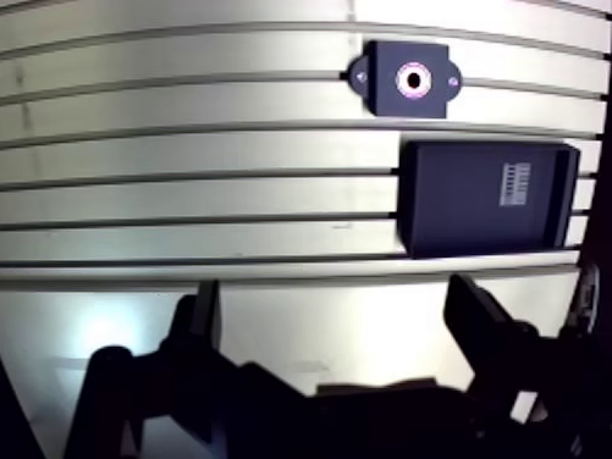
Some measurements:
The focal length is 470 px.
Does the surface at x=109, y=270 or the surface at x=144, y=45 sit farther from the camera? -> The surface at x=109, y=270 is further away.
